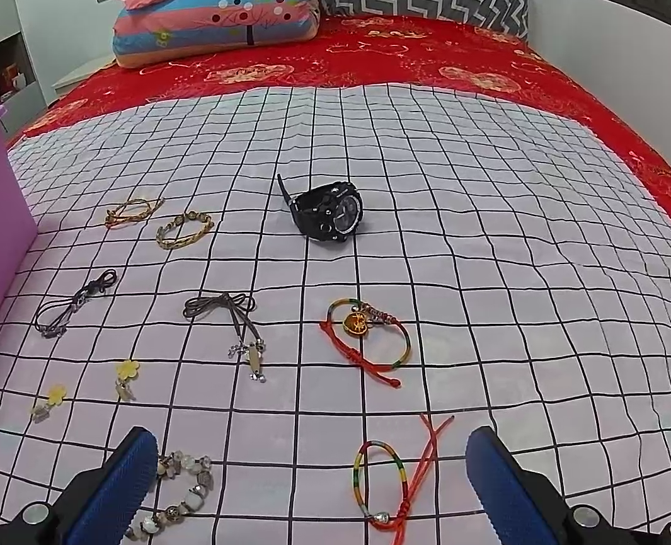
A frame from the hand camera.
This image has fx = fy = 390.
Tell me the distance between the camera and the black watch at (x=328, y=213). Give it in millimeters. Answer: approximately 357 mm
What depth would a depth sensor at the camera report for the spot at (x=193, y=318)? Give it in millimeters. Answer: approximately 315 mm
If I'm looking through this camera, how far away is the red bedspread at (x=436, y=61)? Give it in millimeters. Answer: approximately 967 mm
The spot at (x=190, y=391) vs the spot at (x=7, y=239): is the first one nearer the camera? Answer: yes
How much distance separates the camera from the spot at (x=577, y=96)? Give it in millimeters. Answer: approximately 888 mm
quick q: the spot at (x=82, y=284) under 860 mm from the cam? Answer: yes
Which is nearer to the camera, would you say: the spot at (x=477, y=389) or the spot at (x=257, y=159)? Answer: the spot at (x=477, y=389)
In three-dimensional space, how far apart are the red bedspread at (x=436, y=61) and the black watch at (x=328, y=213)? Give it in millimeters. Answer: approximately 878 mm
